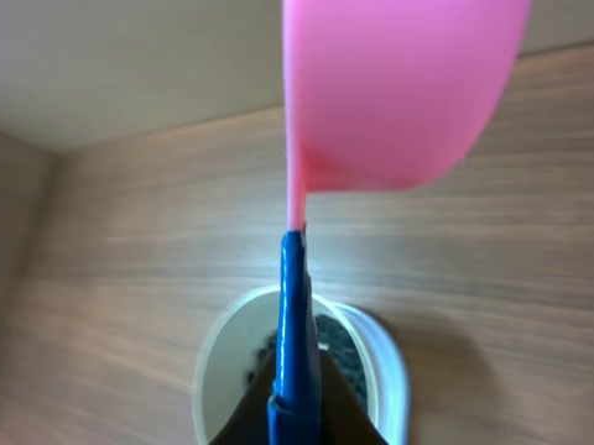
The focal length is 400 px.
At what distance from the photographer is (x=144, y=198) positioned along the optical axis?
65.7 centimetres

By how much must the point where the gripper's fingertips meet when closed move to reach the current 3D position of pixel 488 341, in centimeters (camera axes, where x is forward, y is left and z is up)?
(23.4, -15.8, -6.4)

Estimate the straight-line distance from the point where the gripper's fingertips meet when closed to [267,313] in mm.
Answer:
270

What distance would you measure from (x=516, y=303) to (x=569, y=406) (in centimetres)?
8.0

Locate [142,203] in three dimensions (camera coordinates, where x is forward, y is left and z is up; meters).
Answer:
(0.655, 0.250, 0.031)

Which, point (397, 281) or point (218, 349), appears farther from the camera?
point (397, 281)

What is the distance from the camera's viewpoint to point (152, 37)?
444 millimetres

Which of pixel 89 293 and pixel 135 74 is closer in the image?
pixel 135 74

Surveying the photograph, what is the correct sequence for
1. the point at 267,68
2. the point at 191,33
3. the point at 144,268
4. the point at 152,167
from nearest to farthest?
the point at 191,33, the point at 267,68, the point at 144,268, the point at 152,167

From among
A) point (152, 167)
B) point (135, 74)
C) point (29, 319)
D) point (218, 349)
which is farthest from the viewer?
point (29, 319)

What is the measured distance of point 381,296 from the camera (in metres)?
0.39

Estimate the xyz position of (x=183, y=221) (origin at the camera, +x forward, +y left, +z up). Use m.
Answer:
(0.584, 0.164, 0.001)

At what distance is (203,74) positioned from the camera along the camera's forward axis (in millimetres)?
505

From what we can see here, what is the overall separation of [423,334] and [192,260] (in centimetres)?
32.6

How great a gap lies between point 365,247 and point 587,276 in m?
0.19

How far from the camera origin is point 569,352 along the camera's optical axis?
297 mm

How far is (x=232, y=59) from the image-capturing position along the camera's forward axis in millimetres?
463

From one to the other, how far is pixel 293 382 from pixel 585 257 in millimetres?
332

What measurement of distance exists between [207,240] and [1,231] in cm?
56.0

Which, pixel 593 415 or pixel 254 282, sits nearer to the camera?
pixel 593 415

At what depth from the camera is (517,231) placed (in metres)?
0.34

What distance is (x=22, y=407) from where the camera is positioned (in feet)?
2.26

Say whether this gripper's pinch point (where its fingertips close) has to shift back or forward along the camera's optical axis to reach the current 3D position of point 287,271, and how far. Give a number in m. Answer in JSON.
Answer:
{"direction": "back", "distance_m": 0.018}

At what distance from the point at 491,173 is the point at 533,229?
6.3cm

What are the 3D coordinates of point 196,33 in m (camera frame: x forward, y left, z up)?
(0.427, 0.108, 0.202)

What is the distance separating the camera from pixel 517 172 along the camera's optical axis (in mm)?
352

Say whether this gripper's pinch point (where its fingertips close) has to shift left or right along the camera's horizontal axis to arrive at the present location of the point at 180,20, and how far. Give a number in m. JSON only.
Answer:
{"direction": "left", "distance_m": 0.120}
